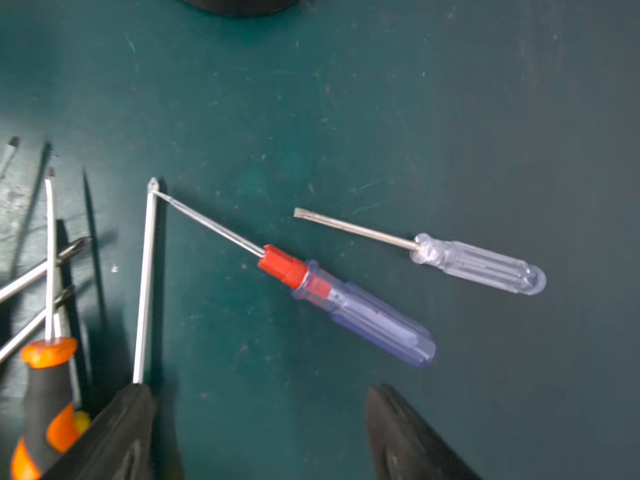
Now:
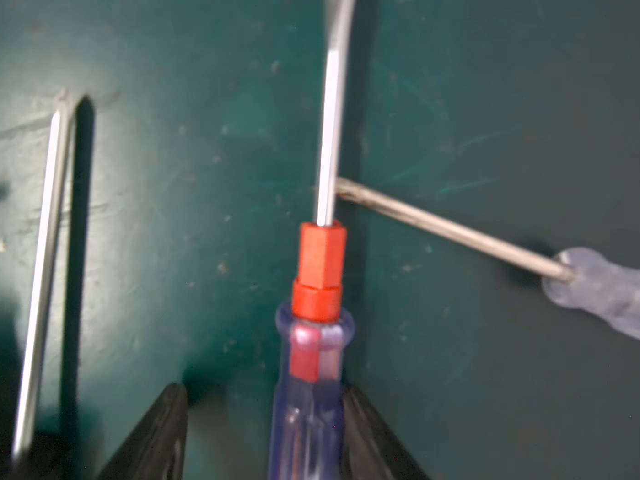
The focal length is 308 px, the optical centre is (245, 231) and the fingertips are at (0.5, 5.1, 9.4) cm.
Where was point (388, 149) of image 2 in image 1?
[325, 193]
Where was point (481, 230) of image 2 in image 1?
[375, 229]
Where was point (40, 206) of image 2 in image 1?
[142, 243]
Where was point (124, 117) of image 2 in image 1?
[183, 190]
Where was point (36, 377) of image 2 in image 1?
[145, 337]
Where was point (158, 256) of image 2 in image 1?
[207, 263]
